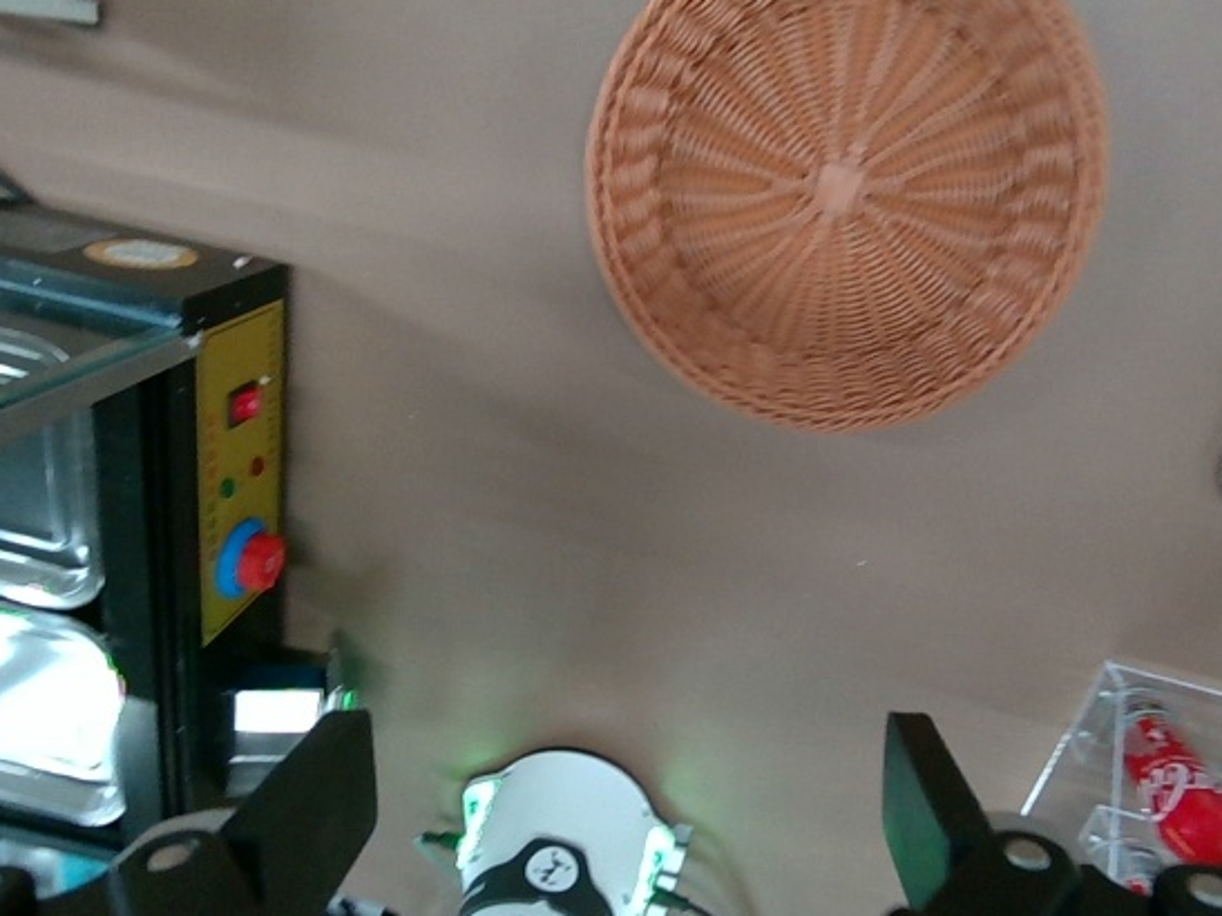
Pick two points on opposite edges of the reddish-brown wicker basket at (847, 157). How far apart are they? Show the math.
Real span ≈ 29.2 cm
Opposite edges: (586, 164), (1104, 164)
Apparent span = 1104 - 586 = 518 px
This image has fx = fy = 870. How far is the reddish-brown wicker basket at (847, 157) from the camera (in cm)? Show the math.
Depth = focal length · real span / apparent span = 870 · 29.2 / 518 = 49.0 cm
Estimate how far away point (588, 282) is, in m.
0.59
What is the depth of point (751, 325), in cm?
57.3
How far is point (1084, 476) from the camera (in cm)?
60.7
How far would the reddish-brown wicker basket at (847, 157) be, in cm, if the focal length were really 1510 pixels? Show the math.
Depth = focal length · real span / apparent span = 1510 · 29.2 / 518 = 85.1 cm
